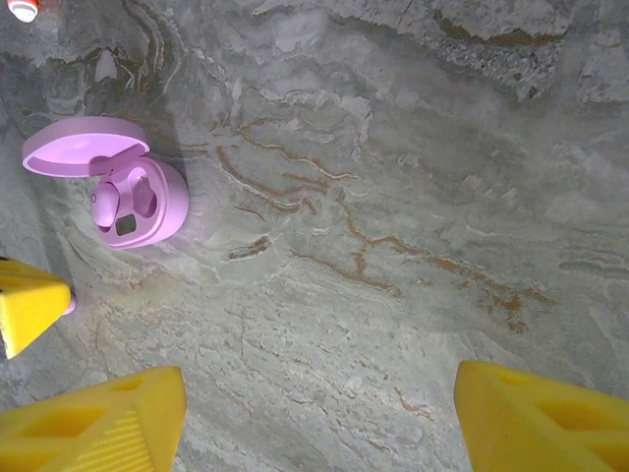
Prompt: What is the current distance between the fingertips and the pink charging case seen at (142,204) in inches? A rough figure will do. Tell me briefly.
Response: About 5 inches.

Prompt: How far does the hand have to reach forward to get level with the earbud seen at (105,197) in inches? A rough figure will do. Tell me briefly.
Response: Around 4 inches forward.

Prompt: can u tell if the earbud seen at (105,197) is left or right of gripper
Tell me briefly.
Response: Left, as far as I can tell.

